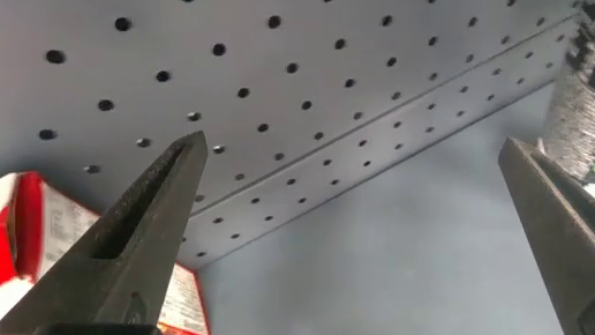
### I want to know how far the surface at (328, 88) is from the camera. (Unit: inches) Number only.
8

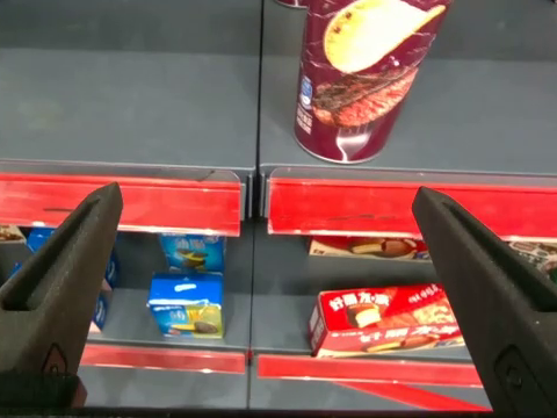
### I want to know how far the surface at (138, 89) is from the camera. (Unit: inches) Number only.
12

